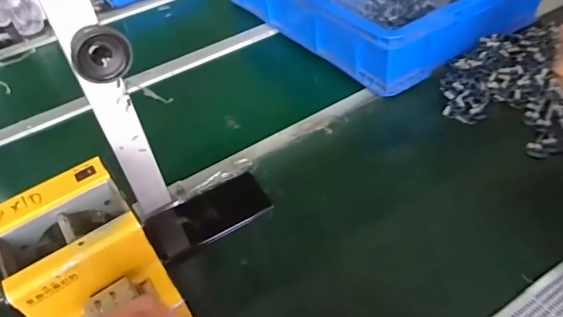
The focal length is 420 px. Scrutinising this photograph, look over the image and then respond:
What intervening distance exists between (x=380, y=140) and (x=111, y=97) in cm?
36.6

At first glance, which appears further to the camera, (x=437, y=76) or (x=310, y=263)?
(x=437, y=76)

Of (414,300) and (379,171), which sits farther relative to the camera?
(379,171)

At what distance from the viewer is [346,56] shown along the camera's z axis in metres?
0.763

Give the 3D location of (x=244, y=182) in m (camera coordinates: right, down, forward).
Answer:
(-0.054, 0.035, 0.609)

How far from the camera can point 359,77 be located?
751 mm

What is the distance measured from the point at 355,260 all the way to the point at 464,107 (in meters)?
0.345

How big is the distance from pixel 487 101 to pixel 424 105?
0.102m

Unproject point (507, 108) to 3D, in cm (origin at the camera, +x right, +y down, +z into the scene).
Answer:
(36.5, -8.1, 68.3)

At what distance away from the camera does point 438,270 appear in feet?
1.565

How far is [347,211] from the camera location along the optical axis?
547mm

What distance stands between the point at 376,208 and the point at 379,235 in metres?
0.036

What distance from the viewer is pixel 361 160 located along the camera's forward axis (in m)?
0.592

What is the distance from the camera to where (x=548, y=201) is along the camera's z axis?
53.8 centimetres

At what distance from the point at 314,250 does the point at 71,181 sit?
0.288m

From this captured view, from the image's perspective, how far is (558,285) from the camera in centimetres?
45.9

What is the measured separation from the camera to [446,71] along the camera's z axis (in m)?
0.748

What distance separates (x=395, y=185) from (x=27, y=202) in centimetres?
42.2

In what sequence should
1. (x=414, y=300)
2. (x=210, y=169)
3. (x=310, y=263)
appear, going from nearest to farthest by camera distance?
(x=414, y=300)
(x=310, y=263)
(x=210, y=169)

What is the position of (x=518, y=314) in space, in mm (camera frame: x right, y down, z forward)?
(251, 165, 447)

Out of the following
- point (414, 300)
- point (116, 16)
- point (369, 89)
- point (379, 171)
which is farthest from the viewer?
point (116, 16)

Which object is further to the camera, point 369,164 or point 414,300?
point 369,164

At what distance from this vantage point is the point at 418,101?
70.3 cm
